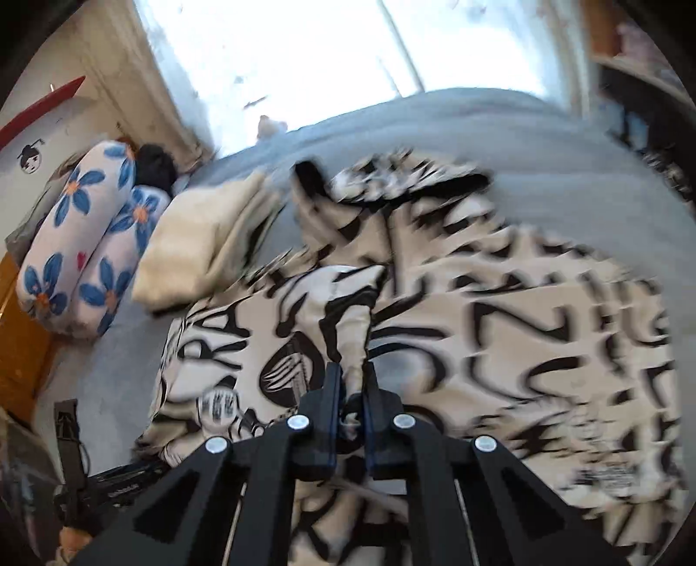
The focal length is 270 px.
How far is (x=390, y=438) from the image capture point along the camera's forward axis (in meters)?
0.070

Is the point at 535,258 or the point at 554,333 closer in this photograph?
the point at 554,333

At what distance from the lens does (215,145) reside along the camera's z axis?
43.78 inches

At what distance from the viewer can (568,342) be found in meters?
0.185

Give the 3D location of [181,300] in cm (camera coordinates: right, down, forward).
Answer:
(-29.8, 0.2, 40.7)

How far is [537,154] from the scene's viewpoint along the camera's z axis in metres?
0.374

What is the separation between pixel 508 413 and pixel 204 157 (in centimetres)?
158.1

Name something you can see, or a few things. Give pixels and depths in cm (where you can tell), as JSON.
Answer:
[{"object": "bright window", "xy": [283, 57]}, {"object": "garment", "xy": [500, 330], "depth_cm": 22.1}]

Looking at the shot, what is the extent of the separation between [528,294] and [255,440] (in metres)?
0.276

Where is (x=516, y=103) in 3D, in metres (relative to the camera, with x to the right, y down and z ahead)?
(0.539, -0.628, 0.547)

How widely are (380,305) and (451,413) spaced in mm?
139

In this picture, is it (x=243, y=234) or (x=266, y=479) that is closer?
(x=266, y=479)

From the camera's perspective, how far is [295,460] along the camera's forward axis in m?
0.064

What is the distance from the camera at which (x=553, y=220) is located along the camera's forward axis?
27.9cm

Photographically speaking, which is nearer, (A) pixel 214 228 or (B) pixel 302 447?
(B) pixel 302 447

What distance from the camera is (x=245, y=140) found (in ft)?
3.749

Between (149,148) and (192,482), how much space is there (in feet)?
4.565

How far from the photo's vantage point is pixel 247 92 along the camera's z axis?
0.954 meters
